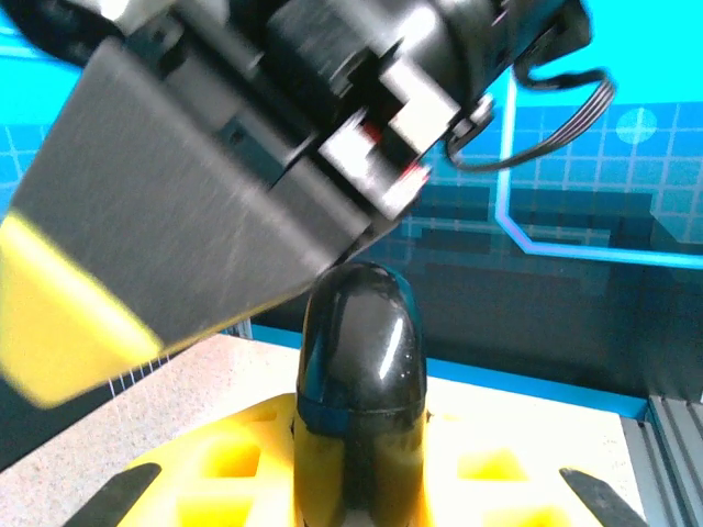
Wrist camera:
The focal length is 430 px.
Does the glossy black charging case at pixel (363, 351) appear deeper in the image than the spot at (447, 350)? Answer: no
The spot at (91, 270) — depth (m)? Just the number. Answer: 0.073
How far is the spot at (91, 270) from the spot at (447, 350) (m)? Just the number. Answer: 0.708
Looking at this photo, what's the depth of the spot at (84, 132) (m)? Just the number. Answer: 0.073
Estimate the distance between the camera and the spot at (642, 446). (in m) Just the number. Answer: 0.526
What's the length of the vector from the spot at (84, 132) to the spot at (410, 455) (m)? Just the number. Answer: 0.076
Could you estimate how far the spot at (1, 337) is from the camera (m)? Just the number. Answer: 0.081
